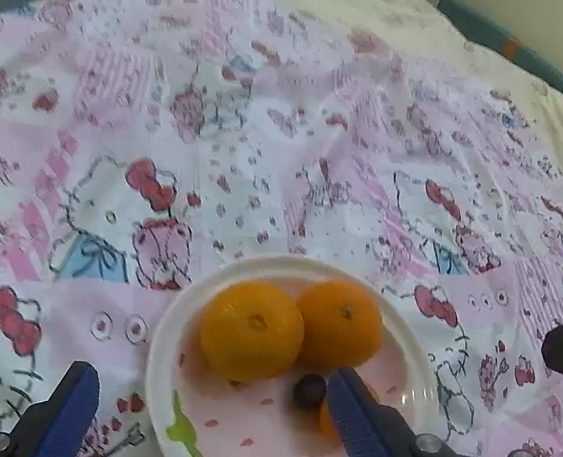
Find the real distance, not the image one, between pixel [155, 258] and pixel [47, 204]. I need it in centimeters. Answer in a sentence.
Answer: The real-world distance between pixel [155, 258] and pixel [47, 204] is approximately 9.9 centimeters.
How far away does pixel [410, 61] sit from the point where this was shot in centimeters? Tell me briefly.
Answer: The camera depth at pixel [410, 61] is 73.6 centimeters.
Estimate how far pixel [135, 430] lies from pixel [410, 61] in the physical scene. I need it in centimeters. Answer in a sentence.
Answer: In the real scene, pixel [410, 61] and pixel [135, 430] are separated by 84.2 centimeters, point to point.
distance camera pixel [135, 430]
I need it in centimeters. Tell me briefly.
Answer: Pixel [135, 430] appears at a camera distance of 17.2 centimeters.
